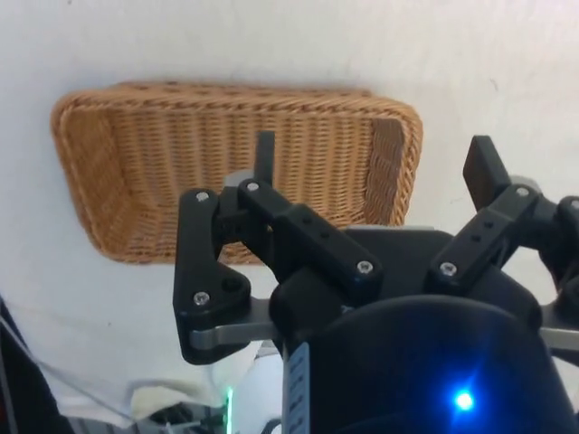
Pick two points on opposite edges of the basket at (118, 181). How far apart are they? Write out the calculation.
Real size ≈ 29.4 cm
Opposite edges: (65, 174), (416, 167)
Size in the image = sqrt((416 - 65)^2 + (174 - 167)^2) = 351 px
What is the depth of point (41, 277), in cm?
64.0
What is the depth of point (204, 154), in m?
0.510
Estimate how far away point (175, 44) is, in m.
0.456
